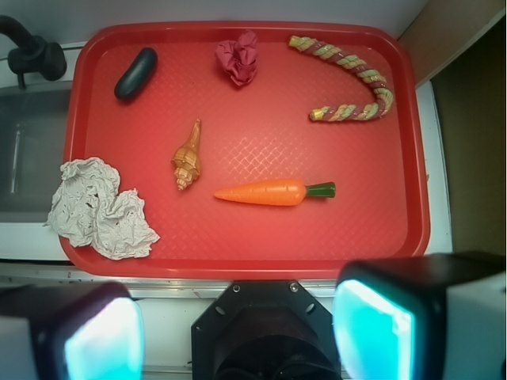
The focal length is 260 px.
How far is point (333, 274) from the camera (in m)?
0.275
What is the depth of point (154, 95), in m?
0.305
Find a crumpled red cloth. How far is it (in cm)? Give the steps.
Position in the image: (239, 58)
Opposite edges: (233, 40), (250, 81)
Apparent size = √((250 − 233)² + (81 − 40)²) = 44 px
True size ≈ 4.8 cm
Distance = focal length × true size ÷ apparent size = 260 × 4.8 ÷ 44 = 28.4 cm
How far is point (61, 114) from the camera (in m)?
0.303
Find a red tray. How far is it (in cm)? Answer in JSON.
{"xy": [412, 199], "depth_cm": 29.2}
